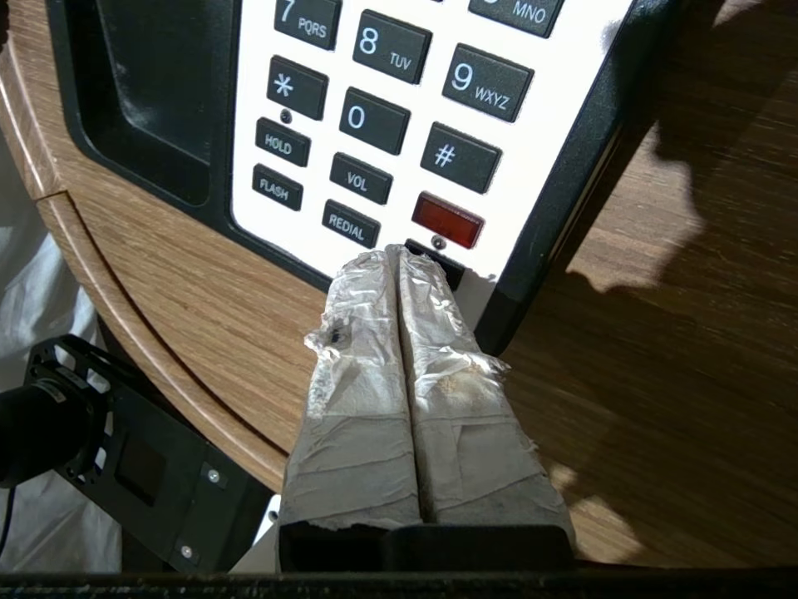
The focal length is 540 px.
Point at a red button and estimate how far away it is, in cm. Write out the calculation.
Pixel: (437, 215)
Edge pixels: (416, 206), (477, 235)
Size in the image = √((477 - 416)² + (235 - 206)²) = 68 px
Real size ≈ 1.4 cm
Distance = focal length × real size / size in the image = 540 × 1.4 / 68 = 11.1 cm
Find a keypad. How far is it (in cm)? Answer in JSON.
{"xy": [389, 42], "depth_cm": 9.9}
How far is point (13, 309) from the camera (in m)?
0.626
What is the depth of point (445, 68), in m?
0.096
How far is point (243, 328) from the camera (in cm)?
20.4
